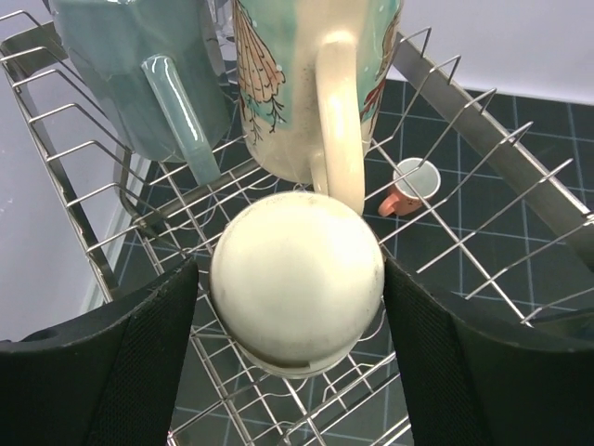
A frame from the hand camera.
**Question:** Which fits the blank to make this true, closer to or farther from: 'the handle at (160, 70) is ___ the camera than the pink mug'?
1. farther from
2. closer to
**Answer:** 2.

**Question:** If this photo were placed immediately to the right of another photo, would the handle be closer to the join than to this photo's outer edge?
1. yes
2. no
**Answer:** 1.

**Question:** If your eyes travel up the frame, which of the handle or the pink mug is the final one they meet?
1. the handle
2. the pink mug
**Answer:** 1.

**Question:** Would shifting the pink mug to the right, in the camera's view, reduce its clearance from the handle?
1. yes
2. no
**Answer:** 2.

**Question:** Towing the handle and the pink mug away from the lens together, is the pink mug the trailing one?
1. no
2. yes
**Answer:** 1.

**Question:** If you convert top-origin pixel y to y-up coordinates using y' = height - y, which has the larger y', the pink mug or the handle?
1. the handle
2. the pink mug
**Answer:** 1.

